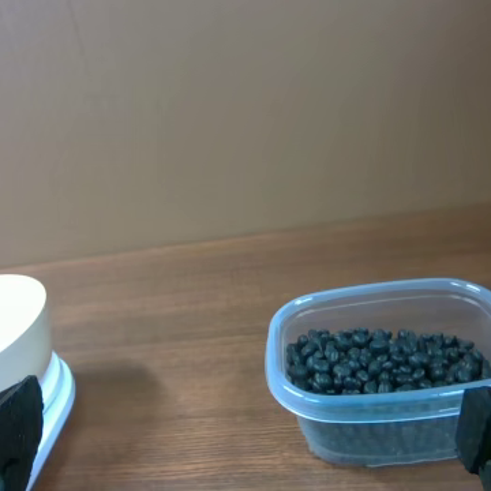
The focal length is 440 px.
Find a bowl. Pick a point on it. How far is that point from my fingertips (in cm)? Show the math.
Where the fingertips would meet: at (256, 406), depth ≈ 9.5 cm
Bowl: at (373, 430), depth ≈ 25.5 cm
Forward = object depth - fingertip depth = 25.5 - 9.5 = 16.0 cm
Right of the fingertips ≈ 6.7 cm
Down from the fingertips ≈ 7.3 cm
Total distance = √(forward² + right² + down²) = √(16.0² + 6.7² + 7.3²) = 18.8 cm
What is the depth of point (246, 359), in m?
0.394
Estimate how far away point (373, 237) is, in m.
0.568
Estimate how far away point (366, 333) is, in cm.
32.1
